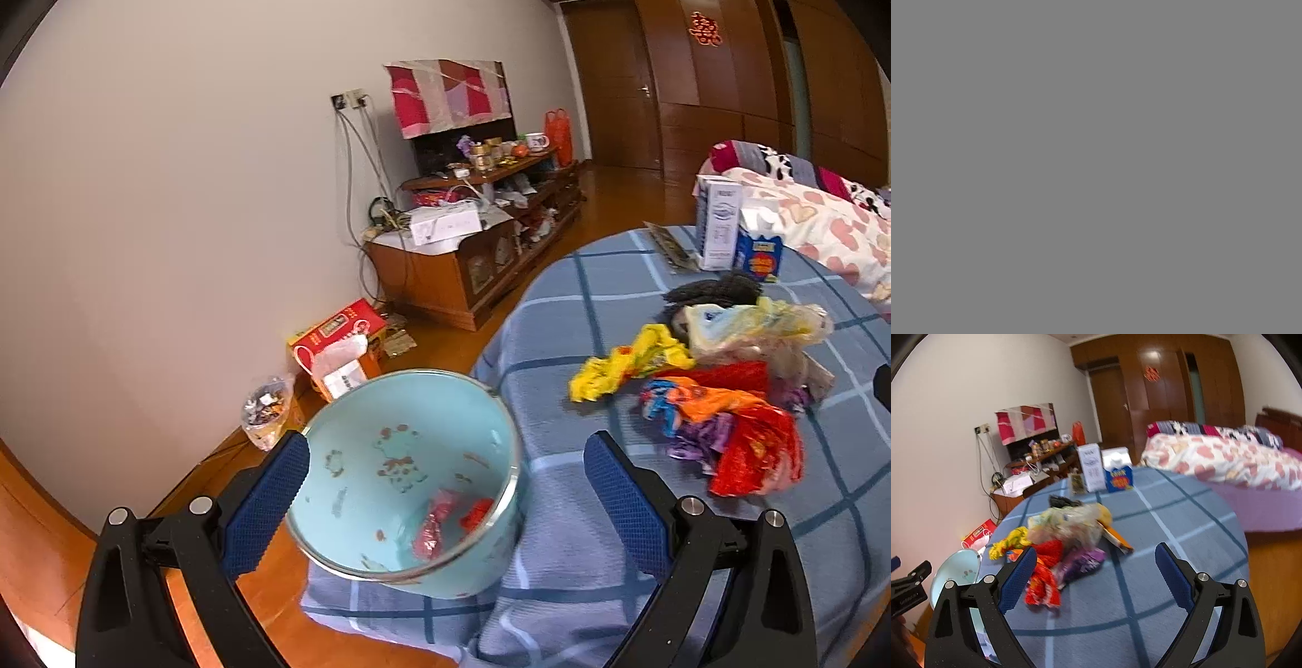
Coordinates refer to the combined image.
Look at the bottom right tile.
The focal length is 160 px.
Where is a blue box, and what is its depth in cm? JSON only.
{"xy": [1119, 479], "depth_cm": 42.0}
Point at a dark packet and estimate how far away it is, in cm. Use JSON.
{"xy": [1077, 484], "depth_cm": 48.6}
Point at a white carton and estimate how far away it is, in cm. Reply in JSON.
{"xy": [1093, 470], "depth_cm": 43.0}
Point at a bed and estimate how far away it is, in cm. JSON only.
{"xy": [1225, 462], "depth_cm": 57.7}
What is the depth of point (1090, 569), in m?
0.235
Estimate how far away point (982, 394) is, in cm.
102.9
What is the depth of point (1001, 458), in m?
1.408
